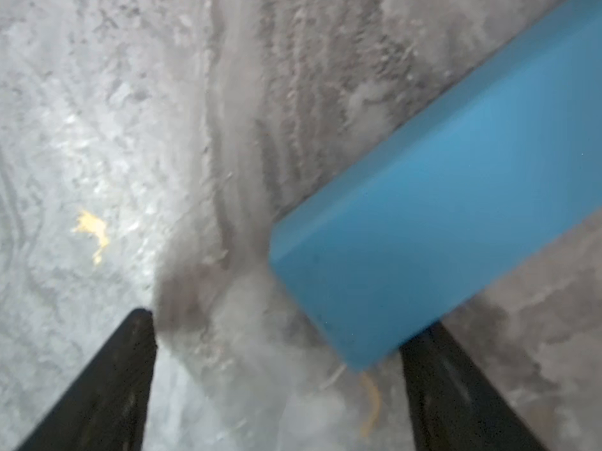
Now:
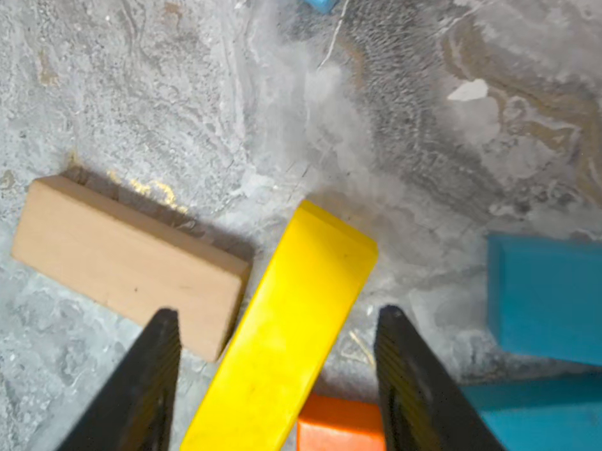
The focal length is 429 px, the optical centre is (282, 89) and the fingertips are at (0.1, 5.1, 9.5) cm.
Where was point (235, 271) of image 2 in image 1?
out of view
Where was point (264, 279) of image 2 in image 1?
out of view
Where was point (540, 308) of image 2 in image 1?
out of view
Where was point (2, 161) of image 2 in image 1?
out of view
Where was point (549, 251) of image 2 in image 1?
out of view
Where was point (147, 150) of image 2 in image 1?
[17, 417]
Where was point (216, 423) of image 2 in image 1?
out of view
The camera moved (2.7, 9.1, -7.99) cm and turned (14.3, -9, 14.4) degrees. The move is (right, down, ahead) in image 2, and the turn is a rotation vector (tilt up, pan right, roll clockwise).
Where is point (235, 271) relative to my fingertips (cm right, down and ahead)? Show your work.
Match in image 1: out of view, so can't triangulate
Depth by eye ≈ 14.8 cm
Right of the camera ≈ -1.6 cm
Down from the camera ≈ 5.9 cm
From the fingertips = (right, down, depth) - fingertips = (-1.6, 5.9, 14.8) - (0.1, 5.1, 9.5) = (-1.7, 0.8, 5.3) cm
If I closed now, would that point be between the fingertips? no
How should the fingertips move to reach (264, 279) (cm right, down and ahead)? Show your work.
Match in image 1: out of view, so can't triangulate
Depth by eye ≈ 14.3 cm
Right of the camera ≈ -0.6 cm
Down from the camera ≈ 5.9 cm
From the fingertips = (right, down, depth) - fingertips = (-0.6, 5.9, 14.3) - (0.1, 5.1, 9.5) = (-0.7, 0.8, 4.8) cm
If I closed now, would that point be between the fingertips? no
